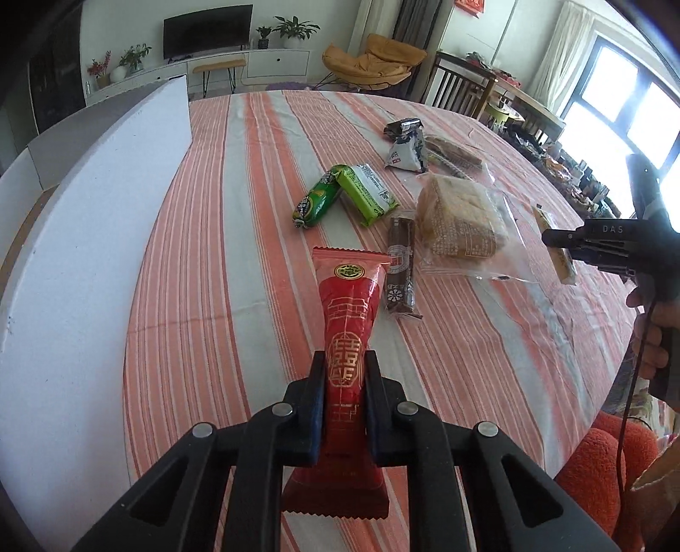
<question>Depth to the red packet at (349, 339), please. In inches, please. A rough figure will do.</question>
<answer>Roughly 4 in.</answer>
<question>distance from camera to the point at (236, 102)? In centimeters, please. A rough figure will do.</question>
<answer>Roughly 35 cm.</answer>
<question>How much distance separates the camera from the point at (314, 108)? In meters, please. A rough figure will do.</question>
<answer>Roughly 0.36 m.</answer>
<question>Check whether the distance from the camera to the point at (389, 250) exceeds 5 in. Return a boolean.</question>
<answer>True</answer>
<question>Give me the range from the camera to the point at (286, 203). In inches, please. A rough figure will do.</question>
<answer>Roughly 9 in.</answer>
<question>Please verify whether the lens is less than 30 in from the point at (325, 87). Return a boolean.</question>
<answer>False</answer>
